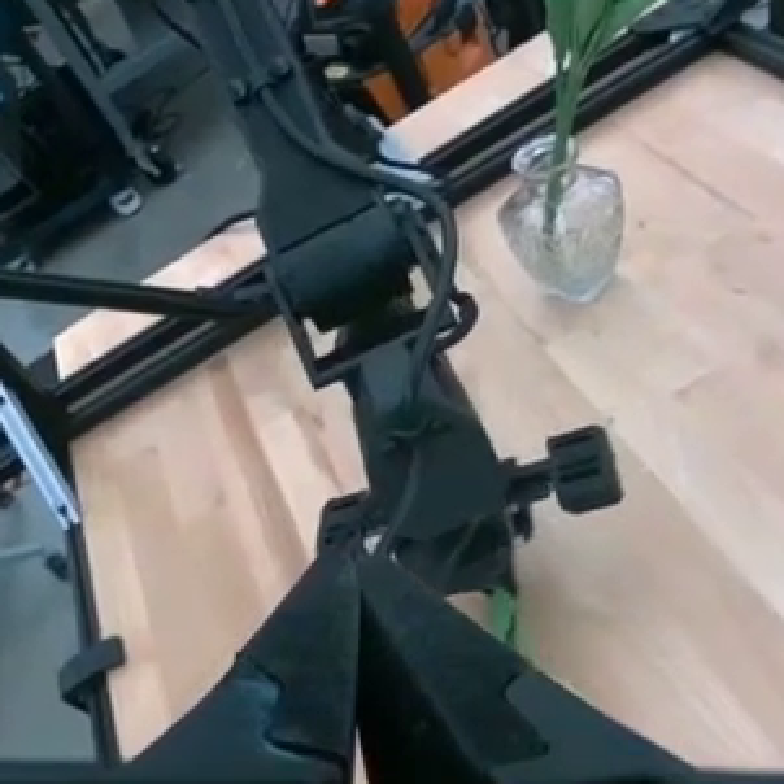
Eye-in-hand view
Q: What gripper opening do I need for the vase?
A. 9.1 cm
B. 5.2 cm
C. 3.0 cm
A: A.
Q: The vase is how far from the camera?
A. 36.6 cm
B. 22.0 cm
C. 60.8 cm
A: C.
